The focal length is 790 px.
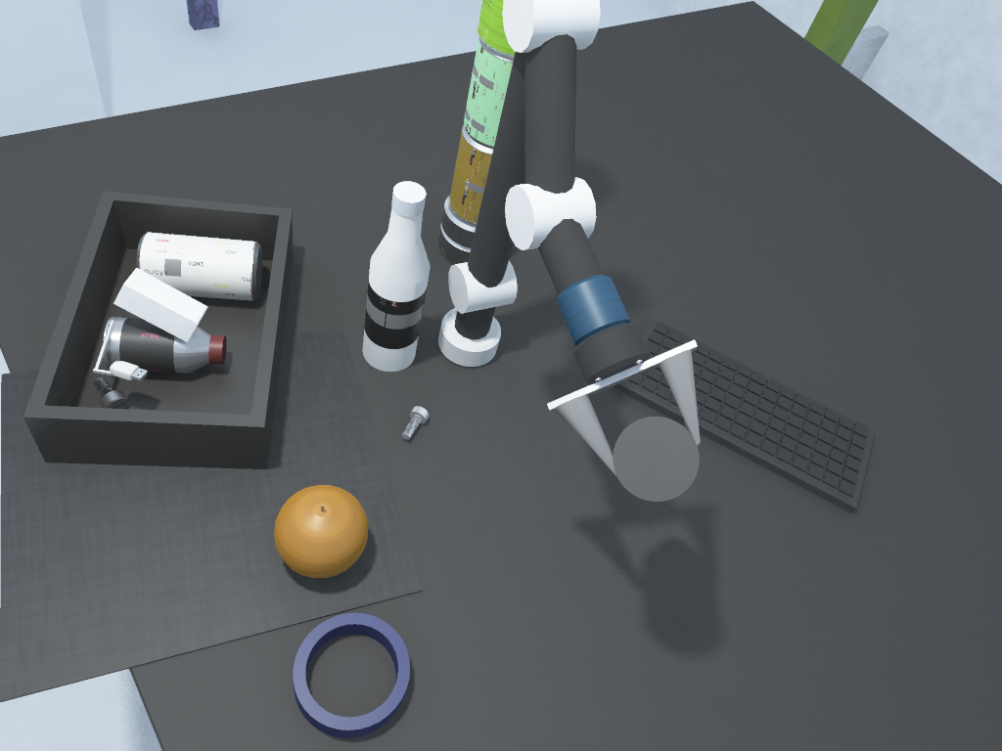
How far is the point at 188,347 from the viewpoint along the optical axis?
785mm

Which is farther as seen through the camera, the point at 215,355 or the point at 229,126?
the point at 229,126

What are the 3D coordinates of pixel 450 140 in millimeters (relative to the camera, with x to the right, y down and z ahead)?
(-75, -349, 1164)

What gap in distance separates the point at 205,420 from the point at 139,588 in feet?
0.504

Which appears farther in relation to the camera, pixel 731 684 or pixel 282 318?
pixel 282 318

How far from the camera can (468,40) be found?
2.745 metres

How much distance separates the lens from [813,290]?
1112 mm

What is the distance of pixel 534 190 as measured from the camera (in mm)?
628

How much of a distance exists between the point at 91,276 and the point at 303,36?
6.716 feet

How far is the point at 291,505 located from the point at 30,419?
23.7 centimetres

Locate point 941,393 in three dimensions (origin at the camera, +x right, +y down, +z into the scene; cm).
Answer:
(57.9, 2.4, 103.3)

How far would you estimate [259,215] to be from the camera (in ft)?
2.904

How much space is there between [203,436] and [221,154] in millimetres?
489

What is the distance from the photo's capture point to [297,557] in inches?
26.34

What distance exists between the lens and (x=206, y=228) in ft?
2.932

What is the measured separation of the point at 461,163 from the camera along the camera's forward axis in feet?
2.961

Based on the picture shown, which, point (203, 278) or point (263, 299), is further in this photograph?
point (263, 299)
